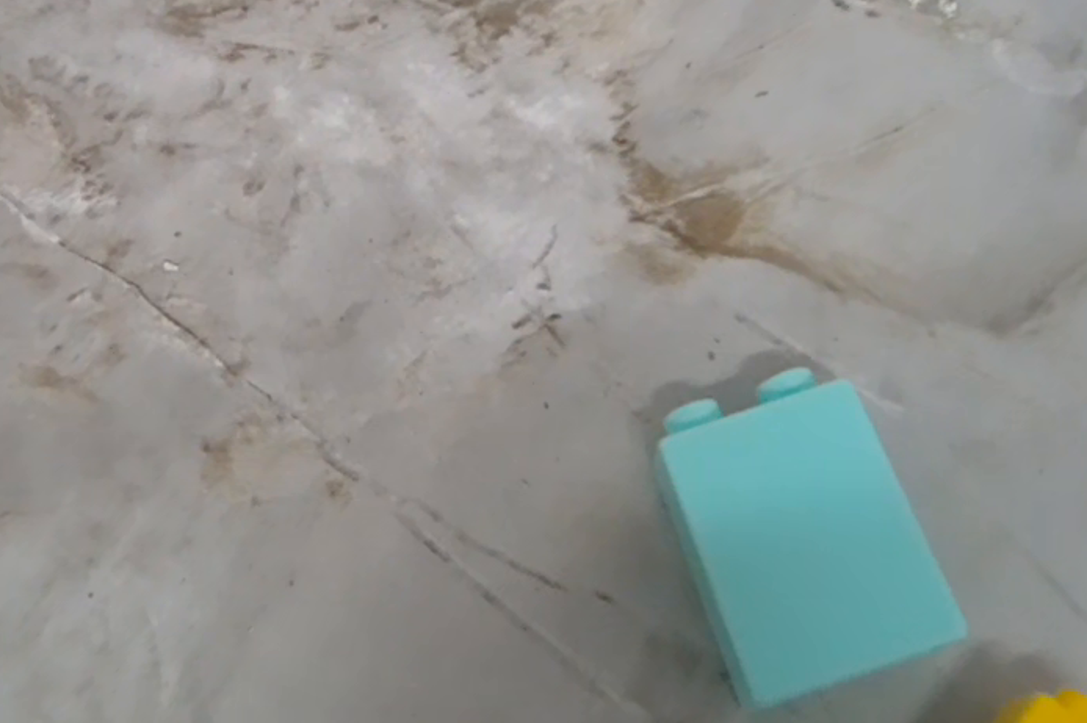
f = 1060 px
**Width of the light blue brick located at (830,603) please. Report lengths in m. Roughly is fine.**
approximately 0.03m

